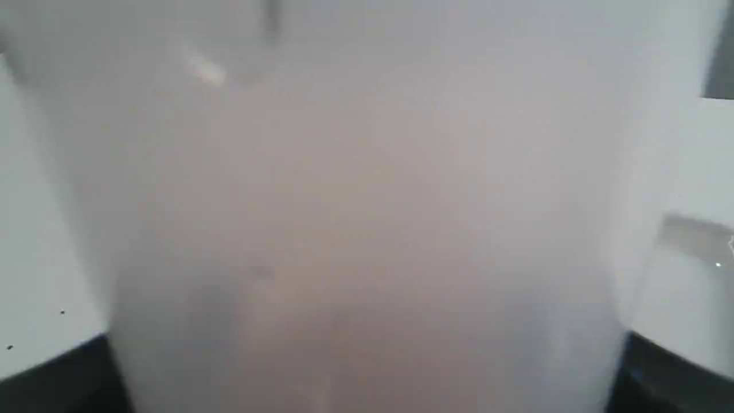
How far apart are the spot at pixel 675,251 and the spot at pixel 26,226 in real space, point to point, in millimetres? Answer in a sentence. The direct distance between the spot at pixel 675,251 and the spot at pixel 26,226 works out to 341 mm.
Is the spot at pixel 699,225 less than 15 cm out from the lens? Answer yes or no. no
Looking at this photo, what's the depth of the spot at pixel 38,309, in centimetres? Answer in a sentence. From the lens, the spot at pixel 38,309 is about 23.4 cm away.
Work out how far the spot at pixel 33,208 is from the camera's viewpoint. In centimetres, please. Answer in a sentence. Along the camera's viewing axis, the spot at pixel 33,208 is 30.9 cm out.
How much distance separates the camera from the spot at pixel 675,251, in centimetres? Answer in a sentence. The spot at pixel 675,251 lies at roughly 24.1 cm from the camera.
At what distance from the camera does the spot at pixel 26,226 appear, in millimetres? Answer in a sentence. The z-distance from the camera to the spot at pixel 26,226 is 292 mm.
